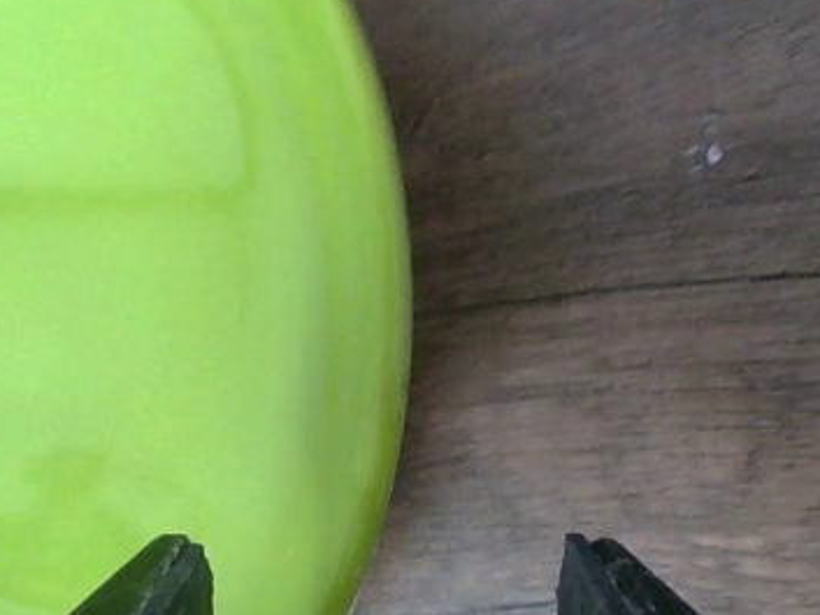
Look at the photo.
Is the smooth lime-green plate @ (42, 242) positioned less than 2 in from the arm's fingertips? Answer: No
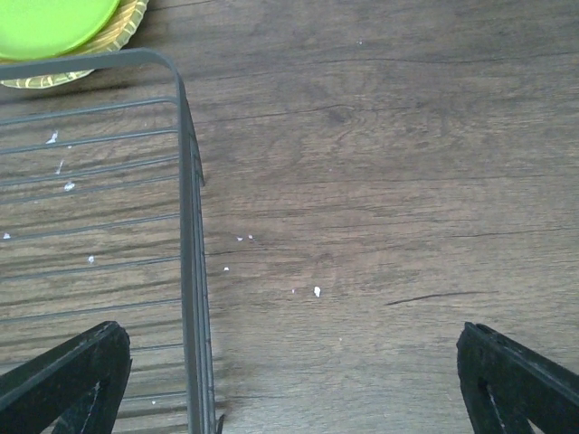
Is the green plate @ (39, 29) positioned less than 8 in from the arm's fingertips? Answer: No
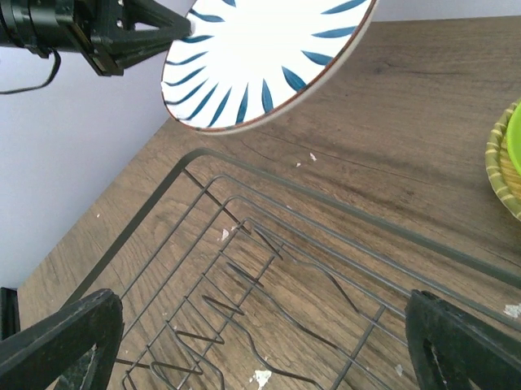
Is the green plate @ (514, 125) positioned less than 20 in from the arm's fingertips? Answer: Yes
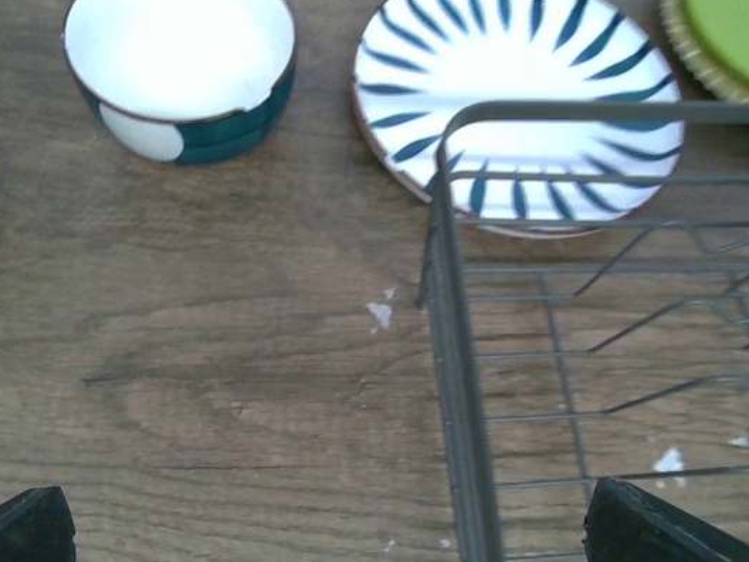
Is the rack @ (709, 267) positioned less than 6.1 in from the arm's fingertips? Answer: No
